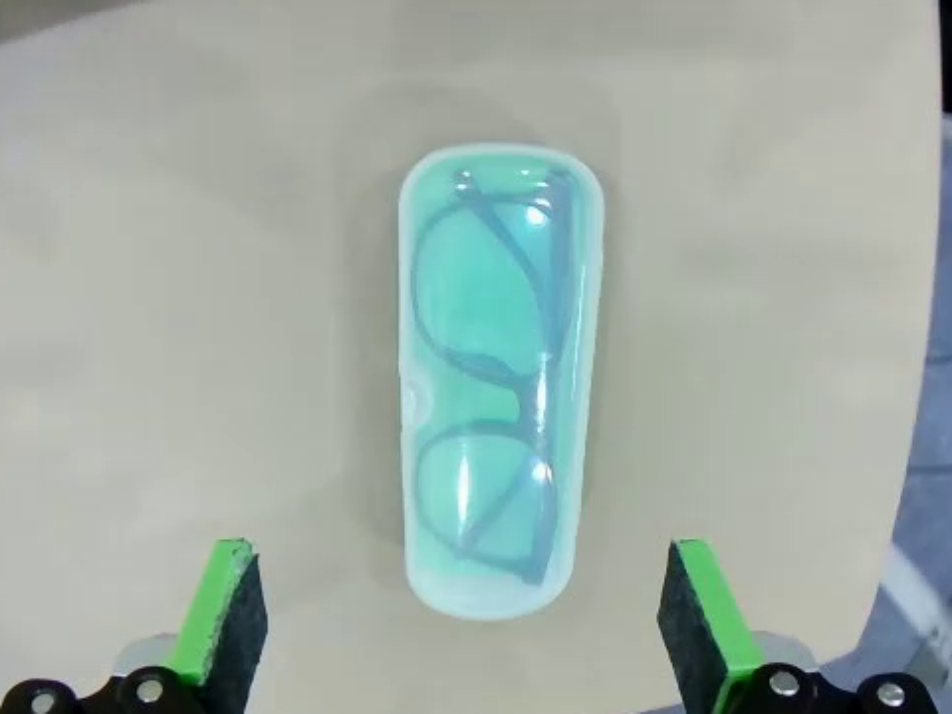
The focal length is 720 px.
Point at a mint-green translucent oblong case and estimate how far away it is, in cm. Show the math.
Pixel: (498, 217)
Endpoints: (401, 380), (590, 380)
Apparent size = 590 - 401 = 189 px
Real size ≈ 5.9 cm
Depth = focal length × real size / apparent size = 720 × 5.9 / 189 = 22.5 cm
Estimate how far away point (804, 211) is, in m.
0.24
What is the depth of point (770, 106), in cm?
22.2
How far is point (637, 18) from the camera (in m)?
0.21
